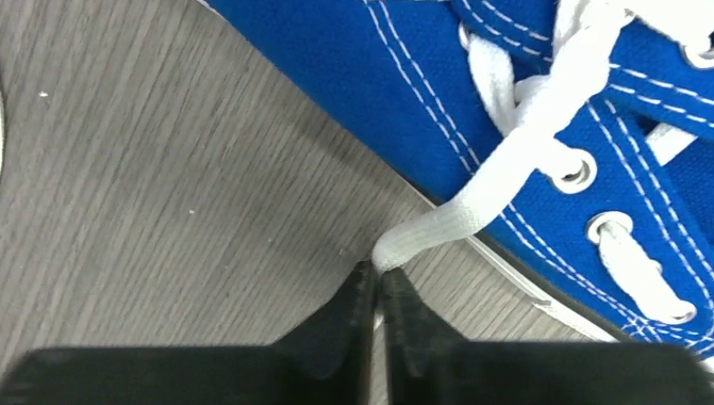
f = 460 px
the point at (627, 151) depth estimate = 9 cm
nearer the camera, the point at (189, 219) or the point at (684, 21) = the point at (684, 21)
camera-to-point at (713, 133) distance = 8 cm
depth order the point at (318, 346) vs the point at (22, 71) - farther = the point at (22, 71)
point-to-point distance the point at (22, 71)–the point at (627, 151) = 16 cm
